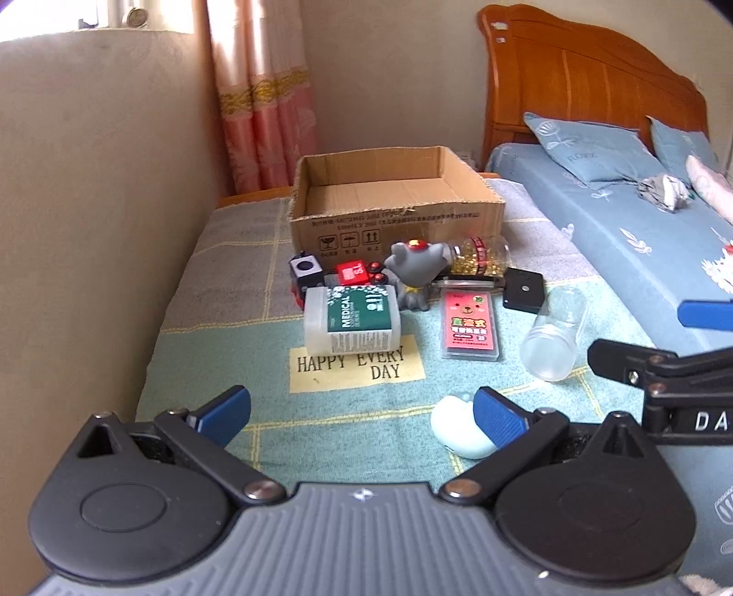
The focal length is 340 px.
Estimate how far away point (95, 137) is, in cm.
24.4
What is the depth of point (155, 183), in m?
0.39
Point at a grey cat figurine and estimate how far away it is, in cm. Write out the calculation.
Pixel: (416, 263)
Endpoints: (396, 281), (448, 265)
Size in pixels = √((448 − 396)² + (281 − 265)²) = 54 px
True size ≈ 5.5 cm
Distance = focal length × true size / size in pixels = 340 × 5.5 / 54 = 34.6 cm
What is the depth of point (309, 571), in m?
0.04
